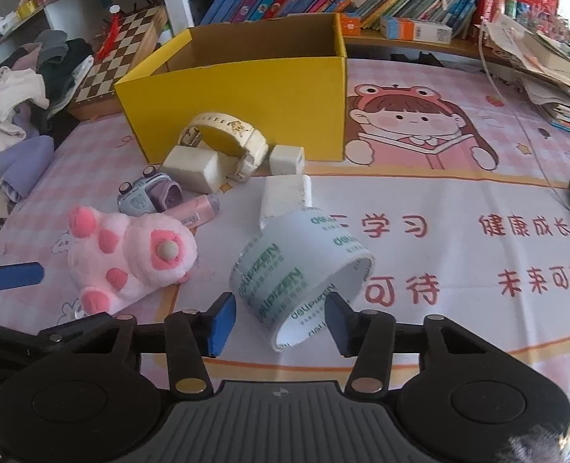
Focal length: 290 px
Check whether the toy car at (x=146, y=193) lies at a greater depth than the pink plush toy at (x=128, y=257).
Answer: Yes.
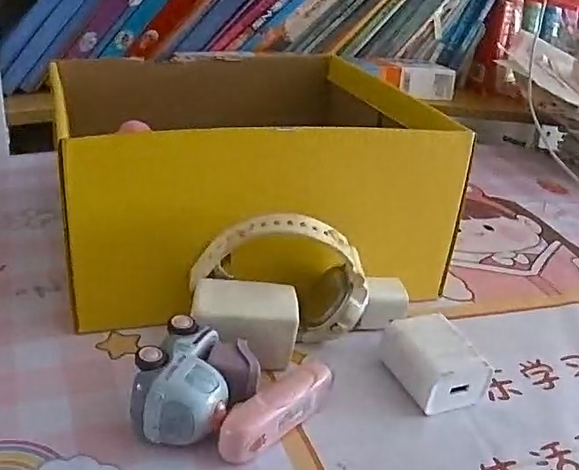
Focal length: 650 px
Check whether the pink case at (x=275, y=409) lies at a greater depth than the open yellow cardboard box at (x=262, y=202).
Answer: No.
